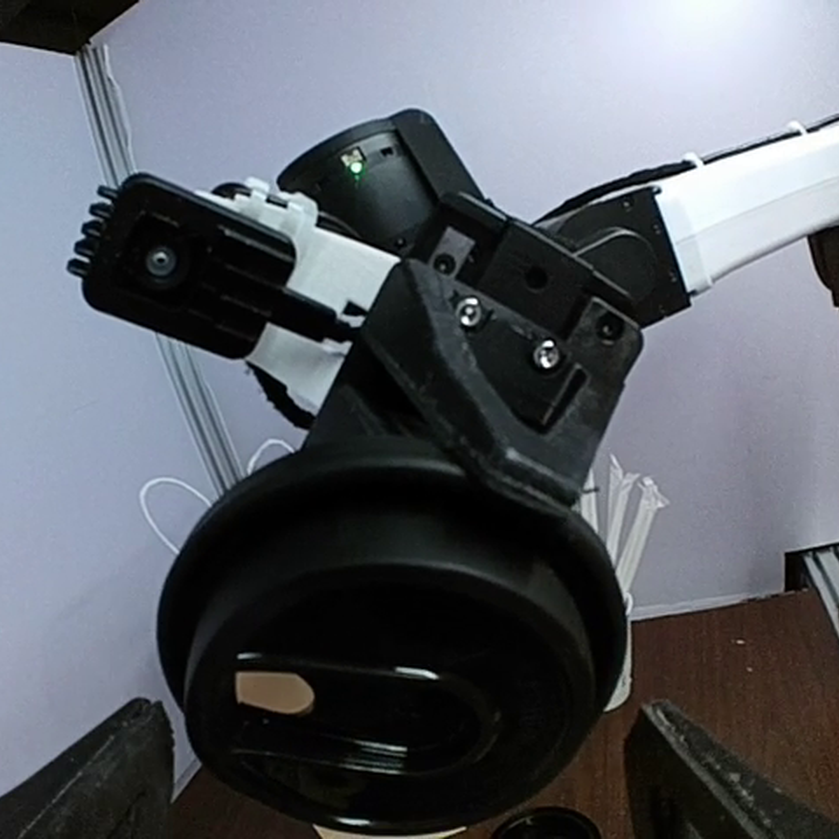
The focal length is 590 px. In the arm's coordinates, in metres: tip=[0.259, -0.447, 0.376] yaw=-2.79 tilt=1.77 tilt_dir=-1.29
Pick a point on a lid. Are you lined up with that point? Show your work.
Lid: at (388, 649)
Going straight down, the gripper lands at: (401, 741)
Gap right in the image ≈ 0.007 m (measured parallel to the ground, though from here the point appears left of the landing spot)
Gap up in the image ≈ -0.007 m (measured parallel to the ground, though from here the point appears above the landing spot)
Image right, in the arm's axes = (cos(yaw), sin(yaw)) = (cos(-2.79), sin(-2.79)) = (-0.939, -0.344)
Image up, in the arm's axes = (-sin(yaw), cos(yaw)) = (0.344, -0.939)
Move = gap right × image right + gap up × image up = 0.007 × (-0.939, -0.344) + (-0.007) × (0.344, -0.939) = (-0.009, 0.004) m
Target = tip + move = (0.259, -0.447) + (-0.009, 0.004) = (0.250, -0.443) m
Distance to move = √((-0.009)² + 0.004²) = 0.010 m
Lined up (within 0.02 m)? 0.010 < 0.02, so yes
